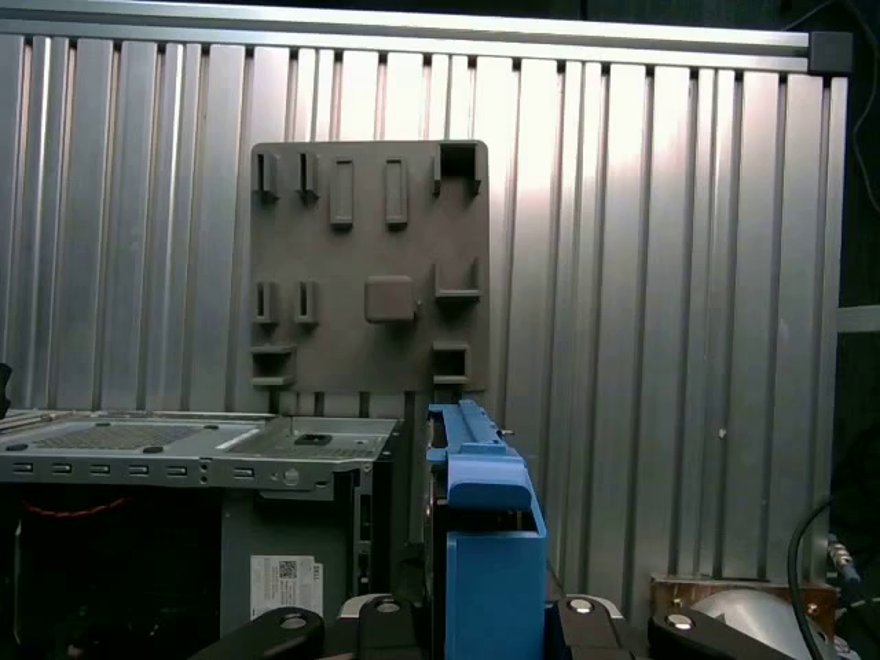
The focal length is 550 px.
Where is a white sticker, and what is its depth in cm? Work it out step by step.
Position in the image: (282, 580)
Edges: (250, 587), (322, 587)
Size in pixels = 322 - 250 = 72 px
Actual size ≈ 4.2 cm
Depth = focal length × actual size / size in pixels = 550 × 4.2 / 72 = 32.1 cm
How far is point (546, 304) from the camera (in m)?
0.48
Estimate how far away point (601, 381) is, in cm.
47.9
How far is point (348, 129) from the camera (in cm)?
48.0
